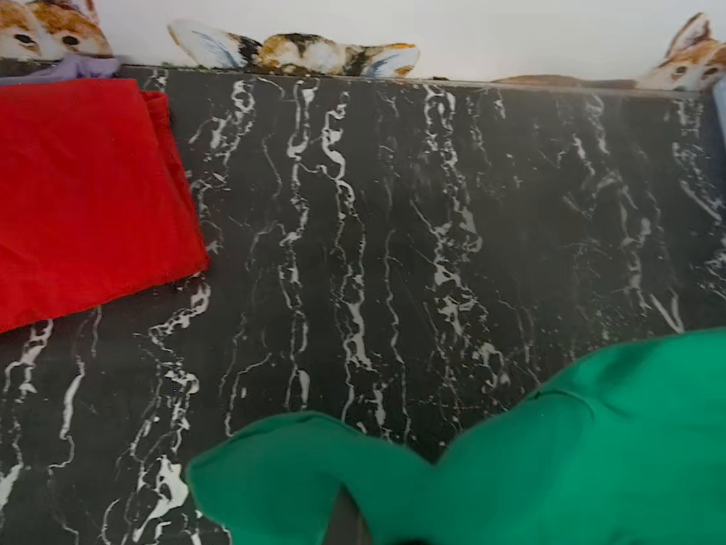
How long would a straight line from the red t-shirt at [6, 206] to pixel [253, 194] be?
About 204 millimetres

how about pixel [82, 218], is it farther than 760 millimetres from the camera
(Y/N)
N

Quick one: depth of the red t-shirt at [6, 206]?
About 370 millimetres

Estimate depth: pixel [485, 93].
About 539 millimetres

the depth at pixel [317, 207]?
About 467 millimetres

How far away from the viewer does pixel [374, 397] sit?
About 412 millimetres

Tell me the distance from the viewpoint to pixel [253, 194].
About 465 millimetres

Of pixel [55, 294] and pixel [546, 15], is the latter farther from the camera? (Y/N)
Y

